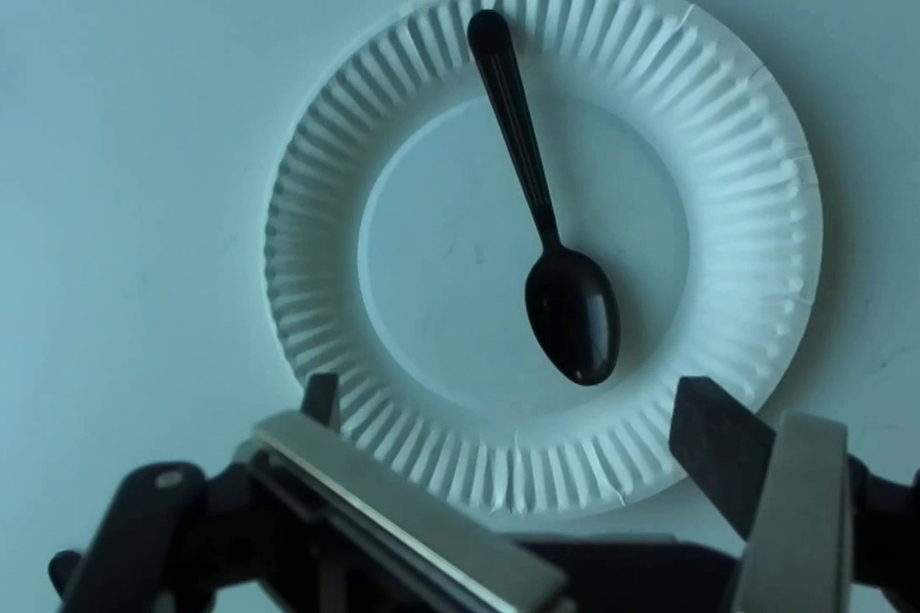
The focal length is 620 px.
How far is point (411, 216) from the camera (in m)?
0.276
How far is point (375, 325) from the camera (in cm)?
28.2
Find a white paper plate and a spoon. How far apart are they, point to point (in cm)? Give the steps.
White paper plate: pixel (405, 241), depth ≈ 27.7 cm
Spoon: pixel (571, 303), depth ≈ 25.7 cm
Offset in the image plane ≈ 7.3 cm
Depth offset = 27.7 - 25.7 = 2.0 cm
Distance = sqrt(offset in the image plane^2 + depth offset^2) = sqrt(7.3^2 + 2.0^2) = 7.6 cm
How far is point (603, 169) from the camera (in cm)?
26.3
